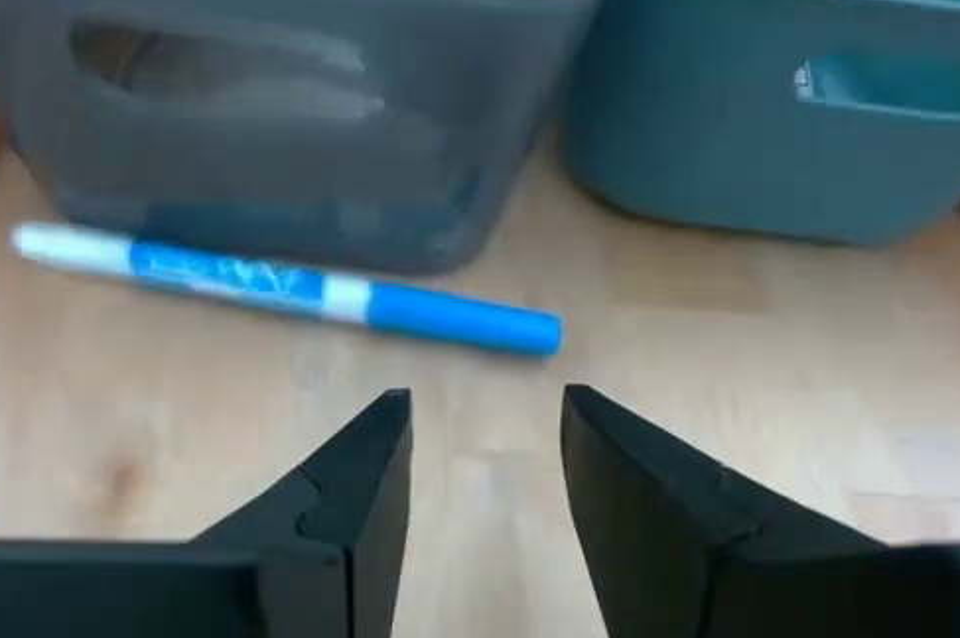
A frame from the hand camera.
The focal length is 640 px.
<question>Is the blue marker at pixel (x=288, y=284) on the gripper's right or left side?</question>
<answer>left</answer>
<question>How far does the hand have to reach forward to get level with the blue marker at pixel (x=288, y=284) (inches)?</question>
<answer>approx. 2.4 in</answer>
